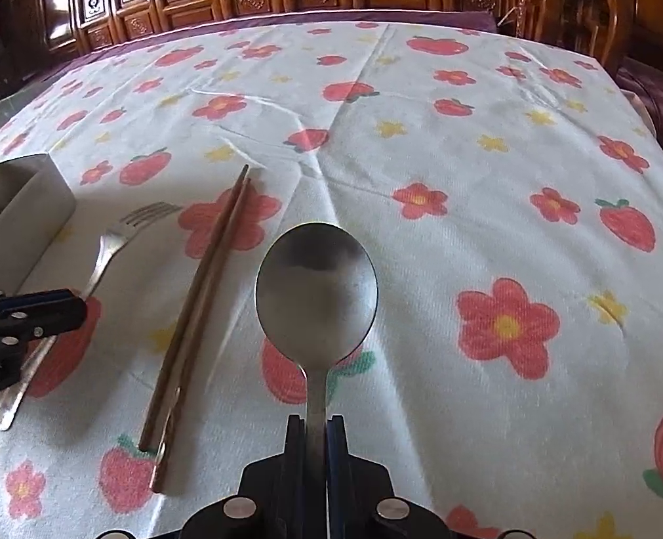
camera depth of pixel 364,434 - 15.7 centimeters.
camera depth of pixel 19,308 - 15.3 centimeters.
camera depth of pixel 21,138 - 46.4 centimeters.
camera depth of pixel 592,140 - 29.6 centimeters.
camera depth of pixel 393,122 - 31.6 centimeters.
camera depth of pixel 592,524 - 11.7 centimeters.
